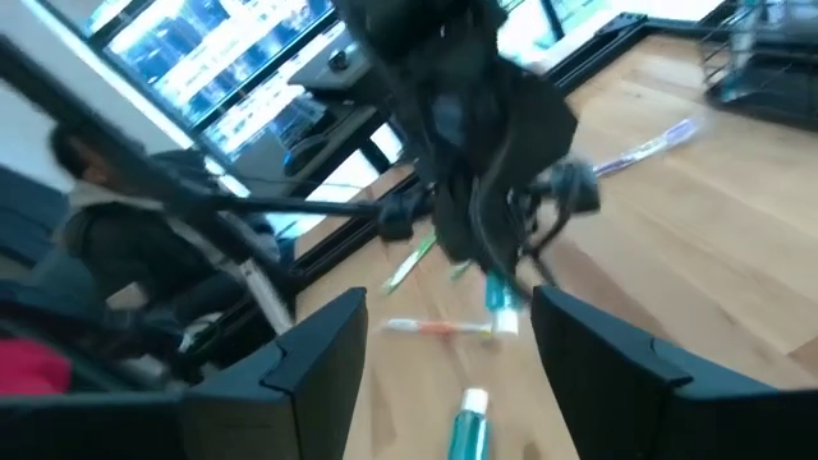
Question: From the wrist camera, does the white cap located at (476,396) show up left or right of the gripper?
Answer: right

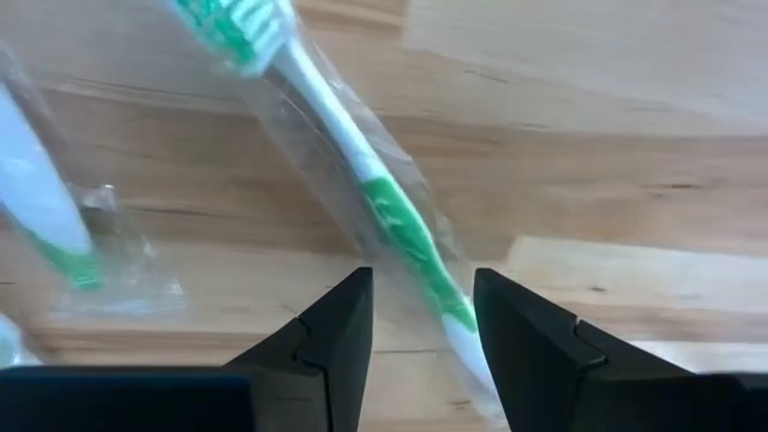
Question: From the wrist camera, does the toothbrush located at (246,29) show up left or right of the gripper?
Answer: left

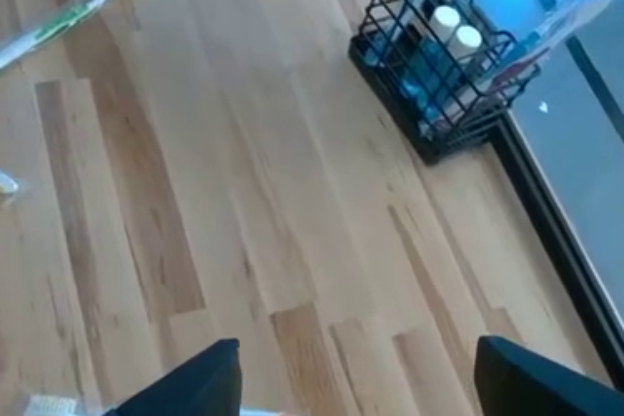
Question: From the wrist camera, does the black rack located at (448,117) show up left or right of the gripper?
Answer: right

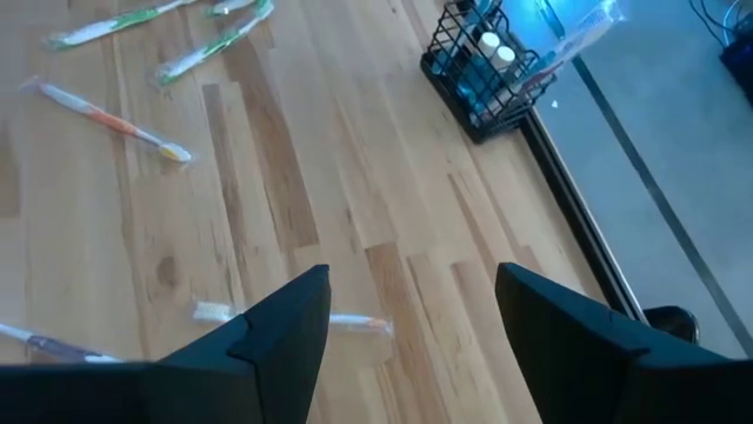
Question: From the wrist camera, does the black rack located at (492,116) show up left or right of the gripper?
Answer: right

